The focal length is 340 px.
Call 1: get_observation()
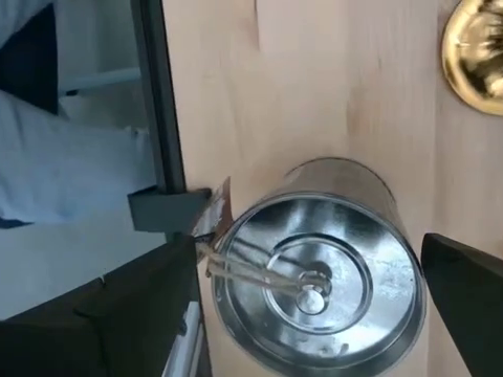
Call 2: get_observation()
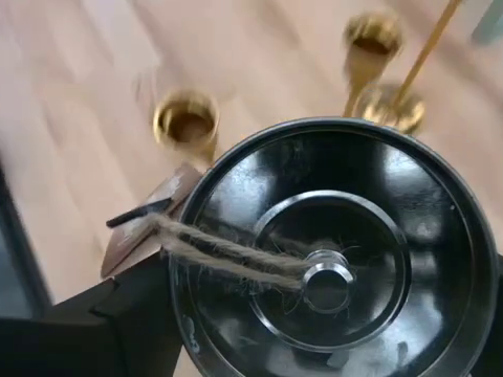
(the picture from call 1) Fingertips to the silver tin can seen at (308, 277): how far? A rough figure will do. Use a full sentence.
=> The separation between the fingertips and the silver tin can seen at (308, 277) measures 11 mm.
